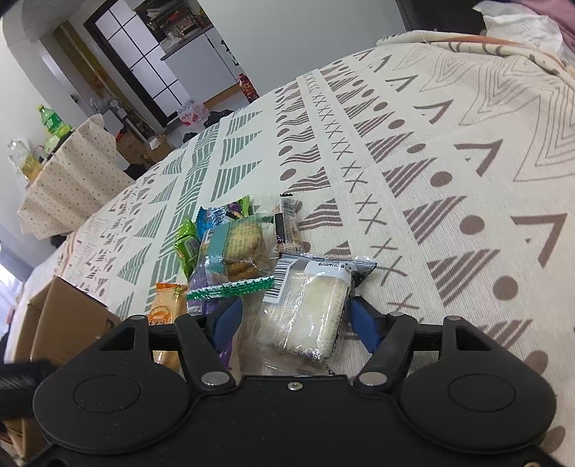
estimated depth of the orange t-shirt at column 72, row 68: Not in this picture.
straight-line distance the point at column 107, row 368 to the white cracker pack at column 308, row 308: 92 mm.
more remote of the point at column 497, row 109 and the point at column 96, row 74: The point at column 96, row 74.
